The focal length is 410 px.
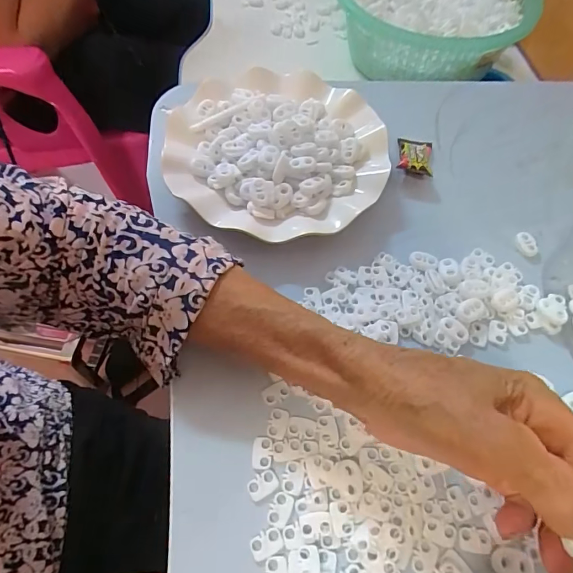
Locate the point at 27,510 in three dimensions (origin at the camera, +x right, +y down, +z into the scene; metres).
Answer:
(-0.198, 0.171, 0.317)

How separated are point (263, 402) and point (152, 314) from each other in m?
0.090

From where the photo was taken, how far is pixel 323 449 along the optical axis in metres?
0.255

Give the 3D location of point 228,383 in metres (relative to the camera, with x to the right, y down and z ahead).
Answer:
(-0.039, 0.064, 0.275)

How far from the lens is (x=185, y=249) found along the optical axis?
9.87 inches

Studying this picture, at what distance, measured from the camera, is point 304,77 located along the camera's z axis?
39.3 cm

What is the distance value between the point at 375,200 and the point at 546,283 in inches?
5.77

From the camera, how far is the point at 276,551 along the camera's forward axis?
22.9 centimetres

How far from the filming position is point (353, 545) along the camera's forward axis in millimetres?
230

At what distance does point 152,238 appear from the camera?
254mm

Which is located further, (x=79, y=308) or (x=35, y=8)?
(x=35, y=8)

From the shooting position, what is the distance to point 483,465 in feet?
0.566

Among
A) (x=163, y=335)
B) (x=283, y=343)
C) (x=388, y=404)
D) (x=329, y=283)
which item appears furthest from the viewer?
(x=329, y=283)

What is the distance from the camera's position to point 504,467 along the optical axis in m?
0.168

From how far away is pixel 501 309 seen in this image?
30.4 centimetres

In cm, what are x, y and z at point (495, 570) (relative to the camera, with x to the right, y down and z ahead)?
(11.6, 15.7, 22.9)

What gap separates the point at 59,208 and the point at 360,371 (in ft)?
0.658

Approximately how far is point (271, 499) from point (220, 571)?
1.72 inches

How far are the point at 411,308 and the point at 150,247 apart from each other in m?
0.184

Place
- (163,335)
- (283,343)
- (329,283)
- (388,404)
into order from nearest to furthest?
(388,404) < (283,343) < (163,335) < (329,283)

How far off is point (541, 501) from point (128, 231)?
9.86 inches

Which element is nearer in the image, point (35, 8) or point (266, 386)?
point (266, 386)

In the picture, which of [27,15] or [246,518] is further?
[27,15]
